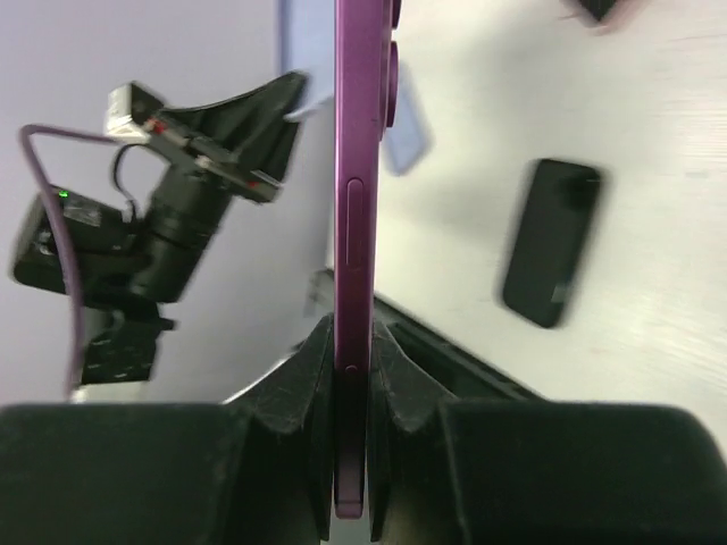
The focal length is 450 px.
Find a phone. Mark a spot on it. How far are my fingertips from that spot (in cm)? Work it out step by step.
Where the fingertips would meet: pixel (352, 327), depth ≈ 14.9 cm
Phone: pixel (561, 201), depth ≈ 39.3 cm
Forward = object depth − fingertip depth = 39.3 − 14.9 = 24.4 cm
Right of the fingertips ≈ 18.0 cm
Down from the fingertips ≈ -8.0 cm
Total distance = √(forward² + right² + down²) = √(24.4² + 18.0² + (-8.0)²) = 31.4 cm
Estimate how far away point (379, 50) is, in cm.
7.7
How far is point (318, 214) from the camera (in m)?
0.817
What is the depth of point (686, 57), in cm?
31.5
